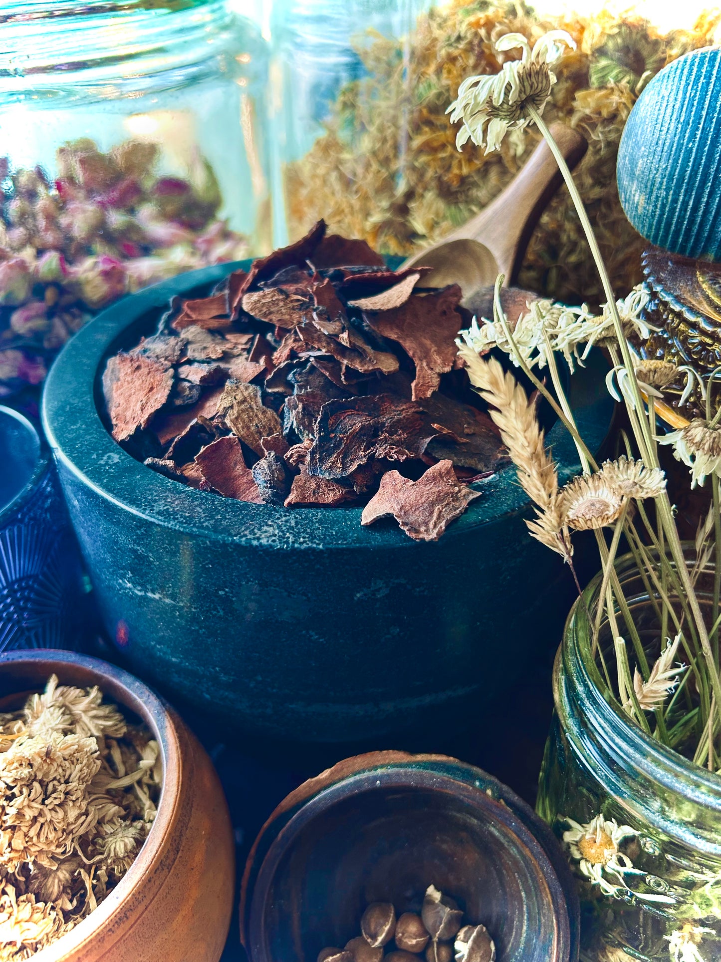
Q1. Would a ruler show the dark teal mortar at (300,576) as wider than 70 mm?
A1. yes

Q2. Looking at this picture, how long is the dried chrysanthemum flower at (509,91), in millimeters?
A2. 28 mm

Q3. Along the viewing direction, how far away is the dried chrysanthemum flower at (509,91), in millimeters?
A3. 184 mm

